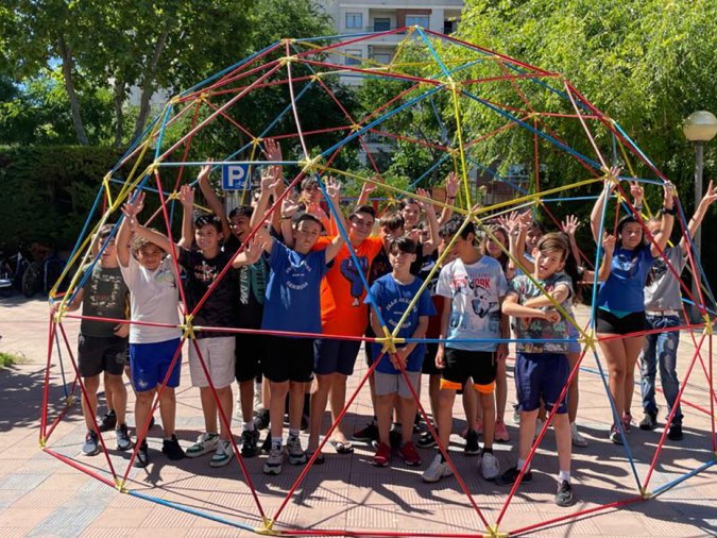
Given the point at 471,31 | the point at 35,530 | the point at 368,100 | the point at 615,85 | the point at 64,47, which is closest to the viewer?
the point at 35,530

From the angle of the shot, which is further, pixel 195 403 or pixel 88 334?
pixel 195 403

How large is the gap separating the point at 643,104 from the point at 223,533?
9.18 metres

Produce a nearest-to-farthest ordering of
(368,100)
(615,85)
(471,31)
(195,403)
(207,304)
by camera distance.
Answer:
(207,304) → (195,403) → (615,85) → (471,31) → (368,100)

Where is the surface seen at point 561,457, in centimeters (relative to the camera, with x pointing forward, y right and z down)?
(388, 122, 113)

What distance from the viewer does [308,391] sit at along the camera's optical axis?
202 inches

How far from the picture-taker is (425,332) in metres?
4.36

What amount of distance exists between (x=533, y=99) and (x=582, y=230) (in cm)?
343

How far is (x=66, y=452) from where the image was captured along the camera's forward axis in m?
4.78

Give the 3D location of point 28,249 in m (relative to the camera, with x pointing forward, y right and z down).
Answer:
(14.64, -7.21, -0.43)

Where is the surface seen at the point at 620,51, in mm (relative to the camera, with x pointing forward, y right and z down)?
(10329, 4212, -3487)

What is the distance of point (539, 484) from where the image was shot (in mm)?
4174

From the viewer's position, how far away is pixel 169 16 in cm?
1500

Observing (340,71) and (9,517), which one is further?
(340,71)

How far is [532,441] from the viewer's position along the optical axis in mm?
4126

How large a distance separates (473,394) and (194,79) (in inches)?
566

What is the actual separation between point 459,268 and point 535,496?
4.91 ft

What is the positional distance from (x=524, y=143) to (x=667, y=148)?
7.83 ft

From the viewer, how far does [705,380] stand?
7.03 m

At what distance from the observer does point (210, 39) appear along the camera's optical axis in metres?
15.9

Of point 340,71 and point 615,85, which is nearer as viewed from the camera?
point 340,71

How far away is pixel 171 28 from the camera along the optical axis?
15.4 metres

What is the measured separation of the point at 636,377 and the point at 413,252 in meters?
4.57
